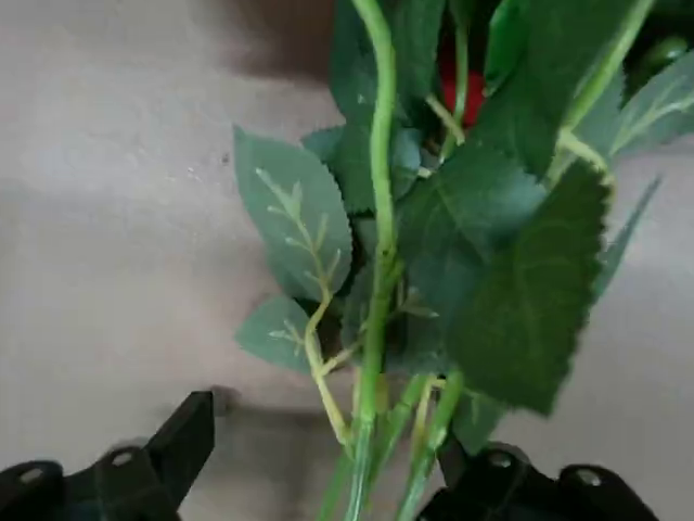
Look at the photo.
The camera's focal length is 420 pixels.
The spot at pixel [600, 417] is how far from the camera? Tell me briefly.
About 15.8 cm.

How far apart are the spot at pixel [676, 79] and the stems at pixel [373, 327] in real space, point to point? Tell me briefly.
It's about 10.7 cm.

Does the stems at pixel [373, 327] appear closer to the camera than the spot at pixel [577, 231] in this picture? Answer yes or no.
No

